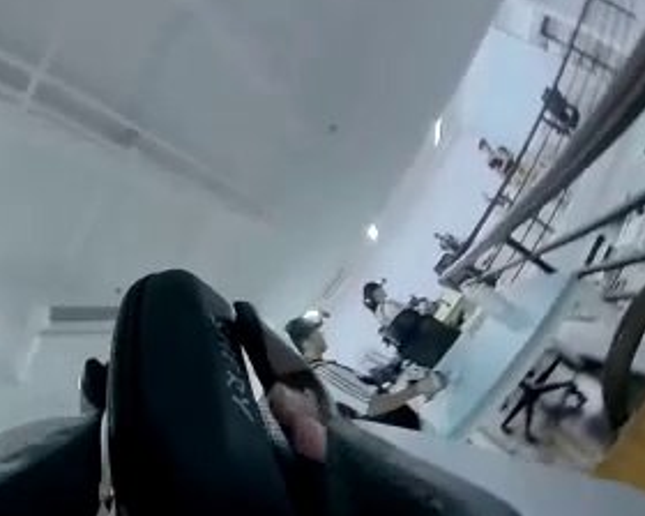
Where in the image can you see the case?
(180, 436)

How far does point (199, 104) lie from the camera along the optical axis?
112.60 inches

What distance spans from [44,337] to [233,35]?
3011mm

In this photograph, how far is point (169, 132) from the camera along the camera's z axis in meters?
2.741

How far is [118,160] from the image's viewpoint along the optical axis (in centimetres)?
232.1

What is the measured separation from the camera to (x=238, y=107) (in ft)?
10.737

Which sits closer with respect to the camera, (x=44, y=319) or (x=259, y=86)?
(x=44, y=319)

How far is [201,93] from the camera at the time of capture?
2801mm

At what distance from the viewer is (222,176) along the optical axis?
360.5cm

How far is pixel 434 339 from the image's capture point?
2.518 meters

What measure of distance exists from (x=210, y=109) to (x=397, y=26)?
275.9 cm

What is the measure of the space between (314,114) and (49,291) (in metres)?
3.573

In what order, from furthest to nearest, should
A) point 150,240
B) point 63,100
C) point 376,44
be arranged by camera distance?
1. point 376,44
2. point 150,240
3. point 63,100

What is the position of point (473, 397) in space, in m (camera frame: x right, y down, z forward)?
(0.573, 0.501, 1.273)

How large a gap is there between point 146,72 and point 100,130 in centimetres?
59.3

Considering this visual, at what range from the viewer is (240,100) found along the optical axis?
10.662ft

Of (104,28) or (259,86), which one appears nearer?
(104,28)

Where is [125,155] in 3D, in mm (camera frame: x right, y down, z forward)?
(-1499, -823, 2350)
